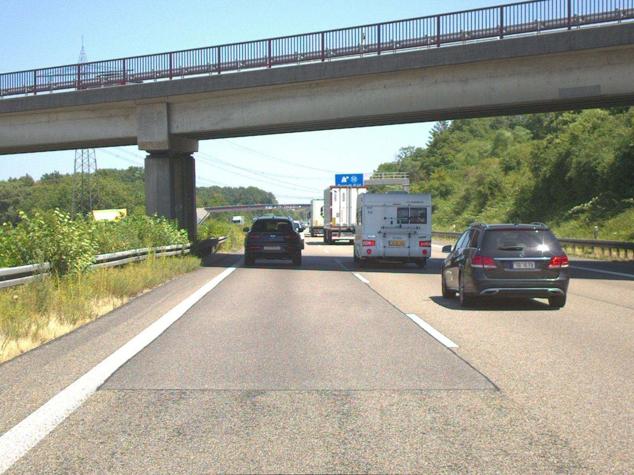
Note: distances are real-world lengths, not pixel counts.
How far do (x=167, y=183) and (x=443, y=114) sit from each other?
35.3 feet

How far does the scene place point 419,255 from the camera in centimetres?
4261

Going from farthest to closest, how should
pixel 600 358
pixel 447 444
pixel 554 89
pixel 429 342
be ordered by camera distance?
pixel 554 89 > pixel 429 342 > pixel 600 358 > pixel 447 444

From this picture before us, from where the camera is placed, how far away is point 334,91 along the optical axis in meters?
44.1

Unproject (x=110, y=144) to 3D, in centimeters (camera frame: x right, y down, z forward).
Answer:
(-921, -414, 6052)

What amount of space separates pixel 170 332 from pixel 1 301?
302 cm

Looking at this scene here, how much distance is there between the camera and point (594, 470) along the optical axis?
330 inches

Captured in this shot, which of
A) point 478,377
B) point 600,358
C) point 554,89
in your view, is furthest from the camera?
point 554,89

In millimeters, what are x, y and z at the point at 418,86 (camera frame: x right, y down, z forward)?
(3117, -4608, 41780)

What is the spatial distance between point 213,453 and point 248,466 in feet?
1.91

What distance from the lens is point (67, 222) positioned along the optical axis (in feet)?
84.1

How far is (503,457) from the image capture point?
29.1ft

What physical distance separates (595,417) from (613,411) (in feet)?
1.16

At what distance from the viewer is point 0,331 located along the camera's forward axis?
49.5 feet

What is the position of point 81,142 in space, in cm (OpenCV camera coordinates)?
(-959, -385, 5504)

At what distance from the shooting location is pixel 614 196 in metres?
73.6

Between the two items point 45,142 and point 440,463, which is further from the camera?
point 45,142

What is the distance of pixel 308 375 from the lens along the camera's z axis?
1343 centimetres

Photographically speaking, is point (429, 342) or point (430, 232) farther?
point (430, 232)

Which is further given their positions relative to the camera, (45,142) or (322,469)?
(45,142)

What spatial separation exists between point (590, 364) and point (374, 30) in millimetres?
29930

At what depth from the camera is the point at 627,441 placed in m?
9.45

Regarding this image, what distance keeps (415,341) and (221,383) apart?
5119 mm
